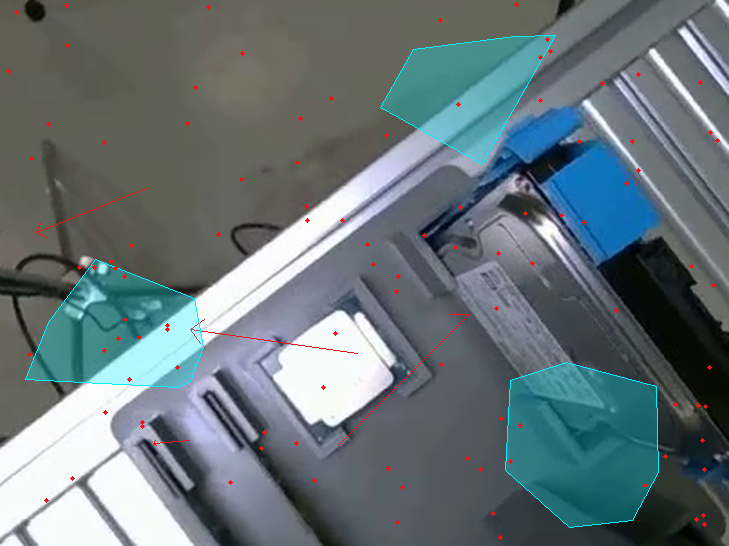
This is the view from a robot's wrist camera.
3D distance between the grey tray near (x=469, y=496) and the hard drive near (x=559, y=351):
116 millimetres.
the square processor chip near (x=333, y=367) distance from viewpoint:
321 millimetres.
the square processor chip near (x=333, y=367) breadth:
51 millimetres.
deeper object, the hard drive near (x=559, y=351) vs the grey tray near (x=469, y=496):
The grey tray.
